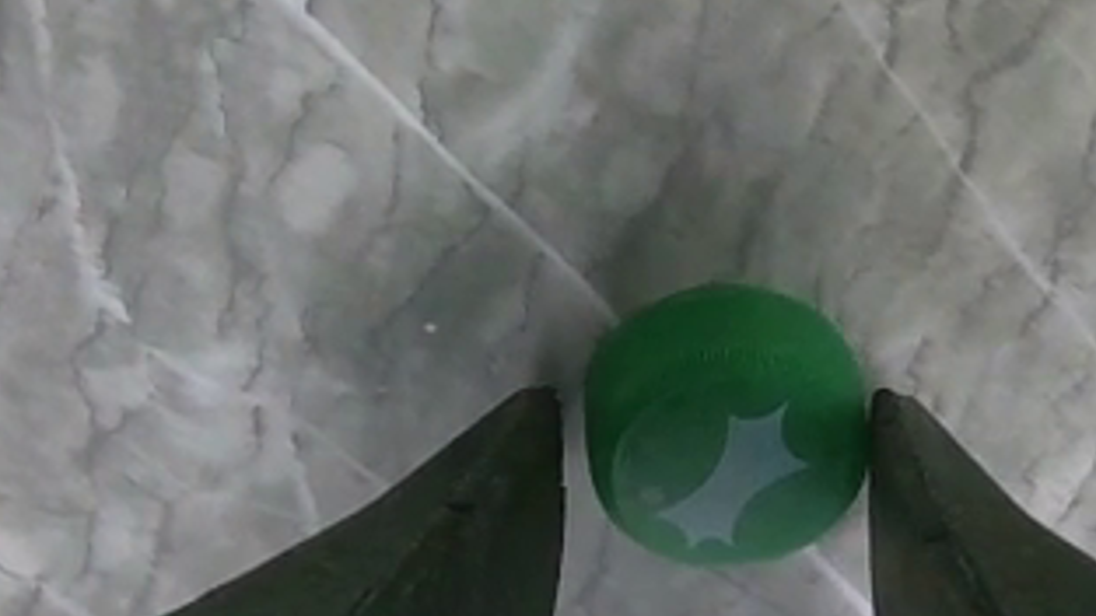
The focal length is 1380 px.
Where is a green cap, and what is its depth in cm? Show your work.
Position in the image: (726, 386)
Edges: (726, 285), (726, 561)
Apparent size = 561 - 285 = 276 px
Physical size ~ 2.9 cm
Depth = focal length * physical size / apparent size = 1380 * 2.9 / 276 = 14.5 cm
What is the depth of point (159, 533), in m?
0.155
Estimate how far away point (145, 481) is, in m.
0.152
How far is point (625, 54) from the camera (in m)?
0.131
